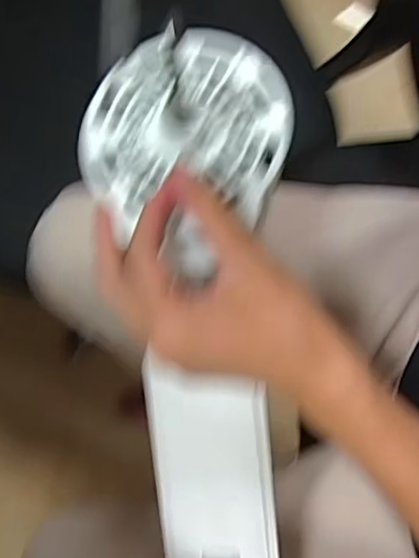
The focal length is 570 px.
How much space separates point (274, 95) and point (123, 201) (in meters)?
0.106

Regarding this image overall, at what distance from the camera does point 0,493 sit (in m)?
0.987

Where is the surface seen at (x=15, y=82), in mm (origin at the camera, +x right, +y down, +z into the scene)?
(-260, -260, 785)

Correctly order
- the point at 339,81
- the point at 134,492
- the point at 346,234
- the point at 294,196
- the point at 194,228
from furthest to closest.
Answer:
the point at 134,492 → the point at 339,81 → the point at 294,196 → the point at 346,234 → the point at 194,228

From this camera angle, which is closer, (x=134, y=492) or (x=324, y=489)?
(x=324, y=489)

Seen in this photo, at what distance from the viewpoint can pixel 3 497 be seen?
98.7 cm

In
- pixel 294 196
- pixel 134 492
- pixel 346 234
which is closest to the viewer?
pixel 346 234

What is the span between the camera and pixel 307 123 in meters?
0.786

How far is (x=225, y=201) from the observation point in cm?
32.4

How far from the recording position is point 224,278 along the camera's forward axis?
281 millimetres

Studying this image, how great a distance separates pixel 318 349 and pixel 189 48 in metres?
0.197

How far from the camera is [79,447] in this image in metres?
1.057

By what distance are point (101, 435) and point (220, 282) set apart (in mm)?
903

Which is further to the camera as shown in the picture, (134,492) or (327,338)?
(134,492)

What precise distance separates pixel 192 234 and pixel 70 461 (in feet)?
2.746

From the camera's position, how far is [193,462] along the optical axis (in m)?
0.343

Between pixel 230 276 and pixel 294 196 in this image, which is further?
pixel 294 196

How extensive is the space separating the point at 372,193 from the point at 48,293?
0.991 feet

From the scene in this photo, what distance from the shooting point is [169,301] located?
28.2cm

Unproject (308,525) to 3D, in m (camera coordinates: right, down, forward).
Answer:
(0.073, 0.181, 0.407)

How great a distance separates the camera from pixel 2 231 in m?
0.889

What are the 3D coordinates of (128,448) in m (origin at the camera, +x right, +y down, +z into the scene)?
(-0.158, 0.329, 1.075)

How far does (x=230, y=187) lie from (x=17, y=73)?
0.570 metres
